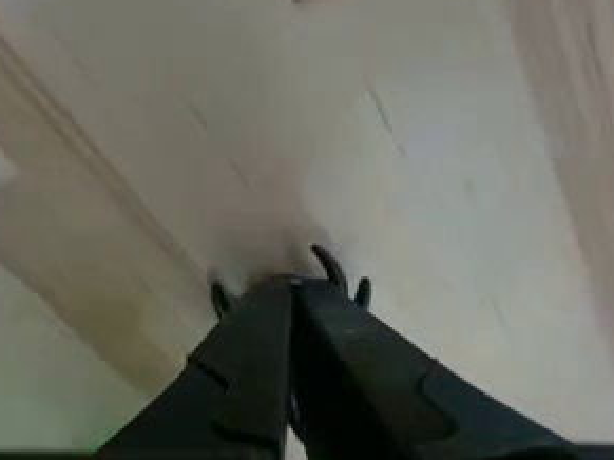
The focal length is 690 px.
What's the distance to the spot at (532, 110) from the camera position? Measure in cm.
=> Around 10.3 cm.
For this photo, is the spot at (602, 281) or the spot at (325, 342) closer to the camera?
=> The nearer one is the spot at (325, 342).
The spot at (507, 414) is how far from the camera? Measure in cm.
=> Roughly 6.8 cm.
